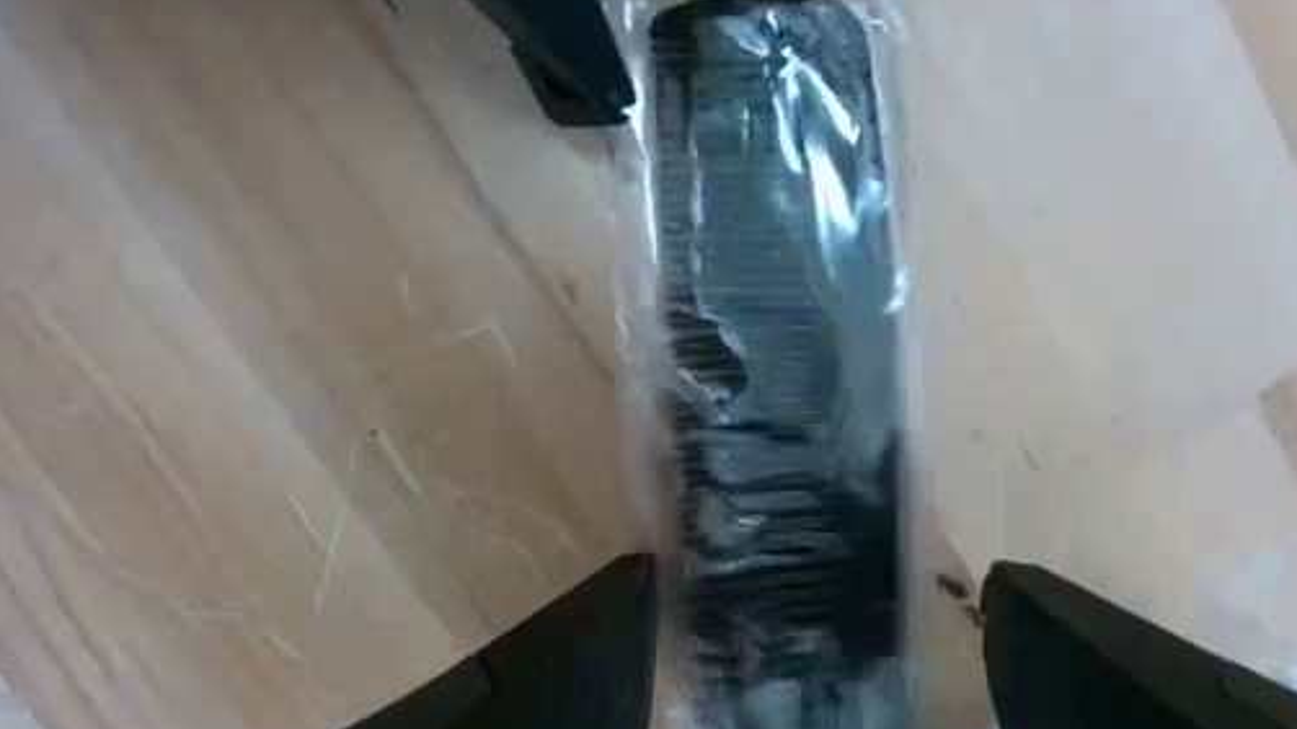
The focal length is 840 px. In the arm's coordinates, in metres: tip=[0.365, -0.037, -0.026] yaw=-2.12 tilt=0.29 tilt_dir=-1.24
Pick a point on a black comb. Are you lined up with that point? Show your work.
Black comb: pixel (776, 241)
Going straight down, the gripper lands at: (822, 585)
Offset right in the image ≈ -0.011 m
Offset up in the image ≈ 0.041 m
Image right, in the arm's axes = (cos(yaw), sin(yaw)) = (cos(-2.12), sin(-2.12)) = (-0.522, -0.853)
Image up, in the arm's axes = (-sin(yaw), cos(yaw)) = (0.853, -0.522)
Move = offset right · image right + offset up · image up = -0.011 · (-0.522, -0.853) + 0.041 · (0.853, -0.522) = (0.041, -0.012) m
Goal = tip + move = (0.365, -0.037) + (0.041, -0.012) = (0.406, -0.049) m
Length of the move = √(0.041² + (-0.012)²) = 0.043 m
Lined up (within 0.02 m)? 0.043 ≥ 0.02, so no
